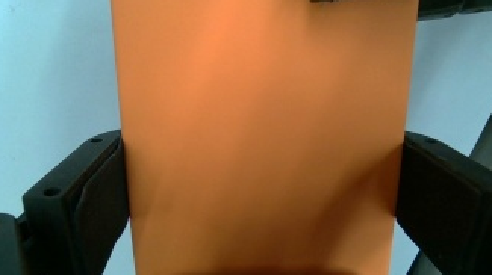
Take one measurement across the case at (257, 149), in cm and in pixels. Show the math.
Physical span ~ 7.0 cm
Endpoints: (124, 149), (401, 149)
Span in the image = 401 - 124 = 277 px
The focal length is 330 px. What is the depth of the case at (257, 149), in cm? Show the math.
Distance = focal length * physical span / span in the image = 330 * 7.0 / 277 = 8.3 cm
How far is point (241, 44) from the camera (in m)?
0.075
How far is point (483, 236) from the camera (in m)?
0.064
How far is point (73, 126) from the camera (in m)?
0.165
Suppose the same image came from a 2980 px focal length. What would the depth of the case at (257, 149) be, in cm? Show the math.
Distance = focal length * physical span / span in the image = 2980 * 7.0 / 277 = 75.3 cm
